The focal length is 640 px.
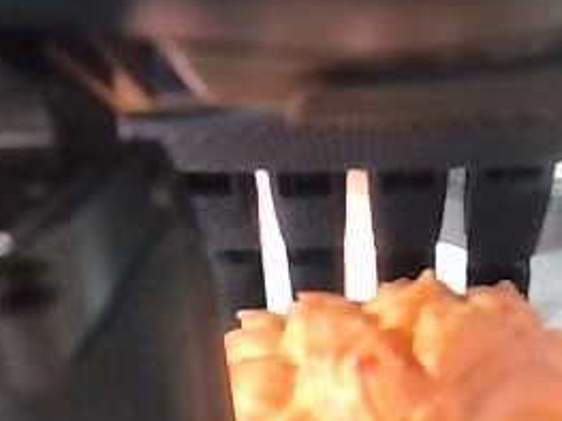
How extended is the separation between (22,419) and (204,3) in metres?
0.036

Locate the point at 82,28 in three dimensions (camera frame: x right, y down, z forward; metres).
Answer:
(-0.017, -0.015, 0.061)

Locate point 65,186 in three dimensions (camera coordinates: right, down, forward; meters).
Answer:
(-0.017, -0.001, 0.055)

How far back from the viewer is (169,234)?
0.060 meters

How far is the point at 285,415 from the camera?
4.01 inches

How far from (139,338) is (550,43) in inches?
1.74

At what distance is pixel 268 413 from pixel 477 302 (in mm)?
39

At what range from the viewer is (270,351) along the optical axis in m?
0.113

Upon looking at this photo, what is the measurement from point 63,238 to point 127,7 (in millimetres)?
20

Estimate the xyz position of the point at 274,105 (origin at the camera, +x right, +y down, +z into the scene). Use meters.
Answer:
(-0.001, -0.010, 0.069)

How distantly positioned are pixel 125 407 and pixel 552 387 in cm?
6.8

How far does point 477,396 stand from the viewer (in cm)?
8.9

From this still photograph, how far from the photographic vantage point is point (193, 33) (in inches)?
2.38

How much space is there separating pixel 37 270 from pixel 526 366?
73mm

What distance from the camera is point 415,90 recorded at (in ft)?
0.216

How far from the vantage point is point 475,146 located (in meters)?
0.098

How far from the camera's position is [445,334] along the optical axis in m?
0.094

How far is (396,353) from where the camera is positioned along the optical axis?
0.096m
